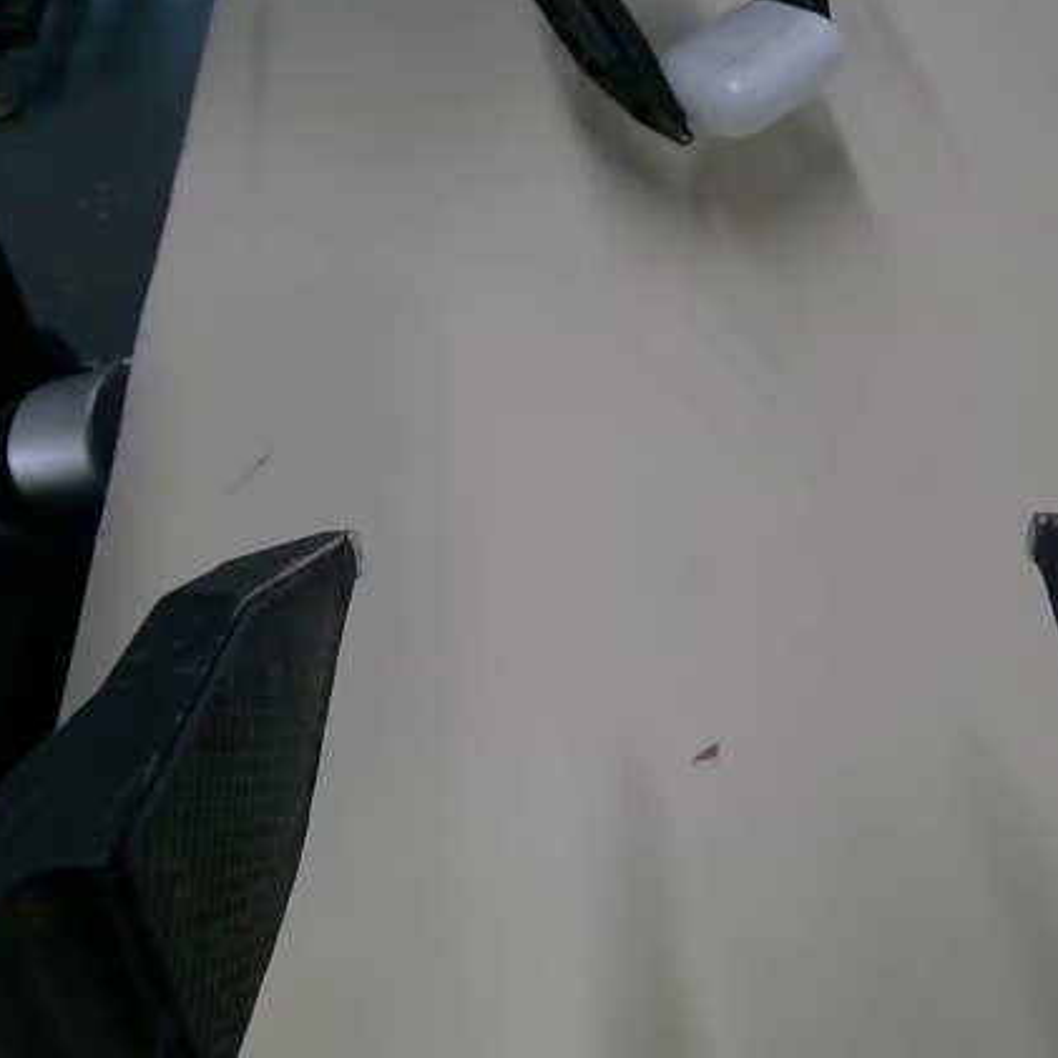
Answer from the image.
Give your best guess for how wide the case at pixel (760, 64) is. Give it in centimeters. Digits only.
5.1
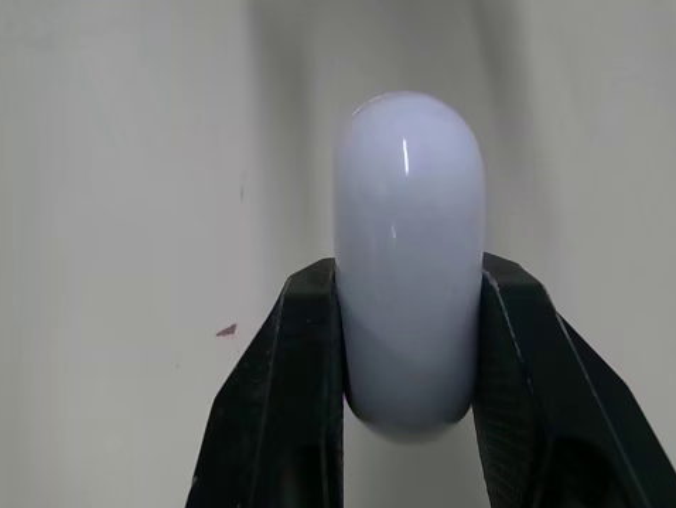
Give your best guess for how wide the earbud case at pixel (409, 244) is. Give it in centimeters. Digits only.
2.0
